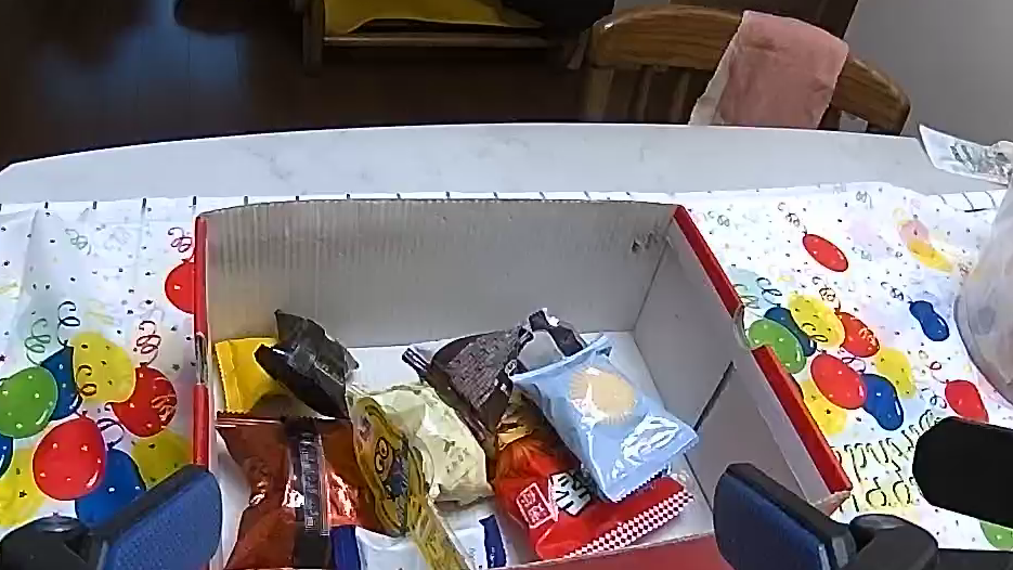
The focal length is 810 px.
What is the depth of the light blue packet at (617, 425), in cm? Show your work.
Real size ≈ 8.0 cm
Edges: (562, 356), (657, 475)
Size in the image = sqrt((657 - 562)^2 + (475 - 356)^2) = 152 px
Depth = focal length * real size / size in the image = 810 * 8.0 / 152 = 42.6 cm
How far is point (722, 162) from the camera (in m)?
0.726
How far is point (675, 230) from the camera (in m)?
0.473
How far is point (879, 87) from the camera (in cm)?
93.5
